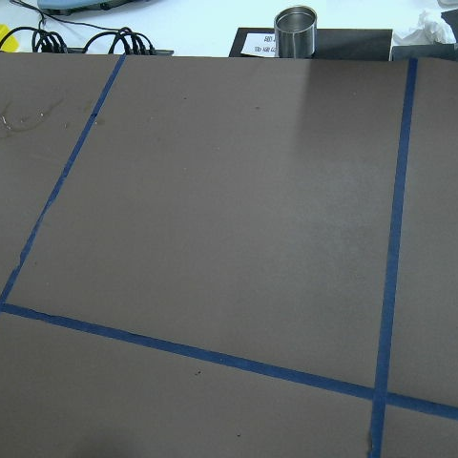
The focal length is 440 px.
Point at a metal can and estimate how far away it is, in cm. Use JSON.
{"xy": [295, 33], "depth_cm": 58.0}
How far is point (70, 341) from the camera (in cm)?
45.0
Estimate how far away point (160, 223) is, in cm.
49.8
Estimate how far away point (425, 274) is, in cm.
41.3
